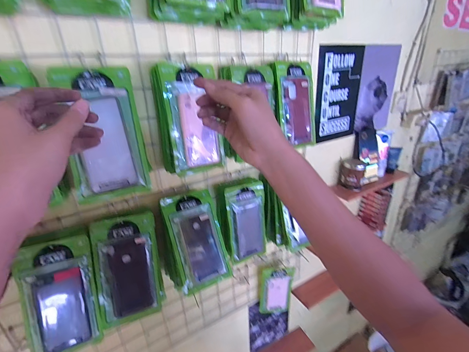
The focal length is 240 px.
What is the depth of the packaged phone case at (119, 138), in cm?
38.9
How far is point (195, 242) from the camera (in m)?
0.527
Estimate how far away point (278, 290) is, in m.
0.848
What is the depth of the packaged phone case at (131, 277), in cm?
49.4
